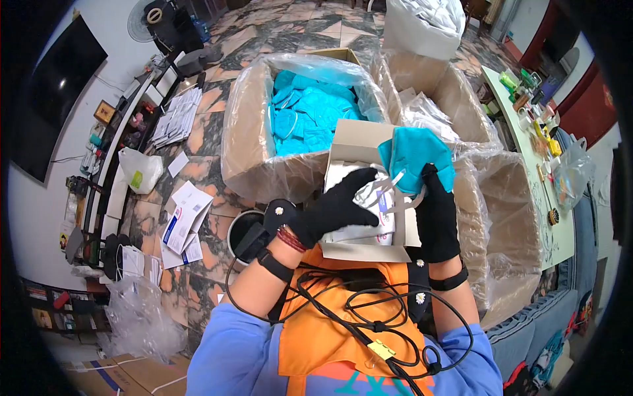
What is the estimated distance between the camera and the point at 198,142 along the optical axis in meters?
1.259

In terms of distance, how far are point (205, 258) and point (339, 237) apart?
3.017ft

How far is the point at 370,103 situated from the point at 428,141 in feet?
1.533

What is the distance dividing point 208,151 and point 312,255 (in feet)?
3.762

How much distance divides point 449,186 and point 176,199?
1300 mm

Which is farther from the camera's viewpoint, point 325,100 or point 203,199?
point 203,199

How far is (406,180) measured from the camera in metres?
0.301

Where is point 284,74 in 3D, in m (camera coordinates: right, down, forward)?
(-0.152, -0.549, 0.803)

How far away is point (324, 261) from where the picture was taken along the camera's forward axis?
0.512 m

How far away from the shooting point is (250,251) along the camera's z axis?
0.317 metres

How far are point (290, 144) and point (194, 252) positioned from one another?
2.896ft

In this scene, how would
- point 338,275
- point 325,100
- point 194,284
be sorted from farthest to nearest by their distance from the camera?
1. point 194,284
2. point 325,100
3. point 338,275

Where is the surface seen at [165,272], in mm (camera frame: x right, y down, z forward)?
(-999, 514, 976)

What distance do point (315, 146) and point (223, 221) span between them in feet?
2.425

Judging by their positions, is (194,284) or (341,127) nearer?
(341,127)

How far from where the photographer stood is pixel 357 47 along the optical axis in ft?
4.721

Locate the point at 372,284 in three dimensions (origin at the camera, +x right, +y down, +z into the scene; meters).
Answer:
(0.138, 0.228, 0.461)

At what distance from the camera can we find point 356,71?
664 millimetres

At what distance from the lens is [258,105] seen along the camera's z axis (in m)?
0.660

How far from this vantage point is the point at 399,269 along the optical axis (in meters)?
0.484

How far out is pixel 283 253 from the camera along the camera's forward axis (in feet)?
1.016

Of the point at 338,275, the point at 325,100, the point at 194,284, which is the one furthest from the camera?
the point at 194,284

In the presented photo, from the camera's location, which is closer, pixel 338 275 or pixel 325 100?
pixel 338 275
